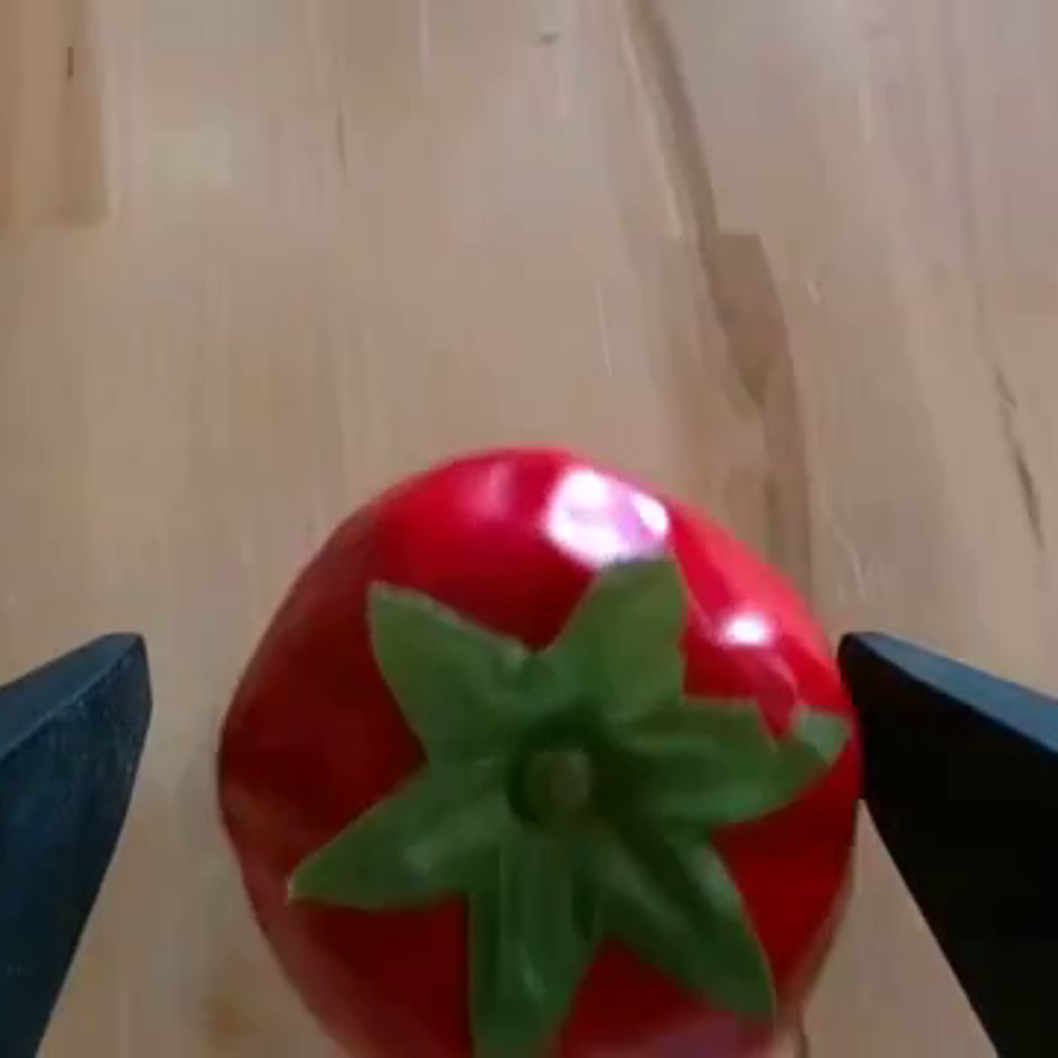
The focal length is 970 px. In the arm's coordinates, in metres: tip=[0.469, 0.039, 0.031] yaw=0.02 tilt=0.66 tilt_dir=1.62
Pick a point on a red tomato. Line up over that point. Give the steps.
Red tomato: at (536, 747)
Where the gripper would land: (517, 695)
Gap right in the image ≈ 0.000 m
Gap up in the image ≈ -0.008 m
Image right, in the arm's axes = (cos(yaw), sin(yaw)) = (cos(0.02), sin(0.02)) = (1.000, 0.020)
Image up, in the arm's axes = (-sin(yaw), cos(yaw)) = (-0.020, 1.000)
Move = gap right × image right + gap up × image up = 0.000 × (1.000, 0.020) + (-0.008) × (-0.020, 1.000) = (0.000, -0.008) m
Target = tip + move = (0.469, 0.039) + (0.000, -0.008) = (0.469, 0.031) m
Length of the move = √(0.000² + (-0.008)²) = 0.008 m
Lined up already (within 0.02 m)? 0.008 < 0.02, so yes
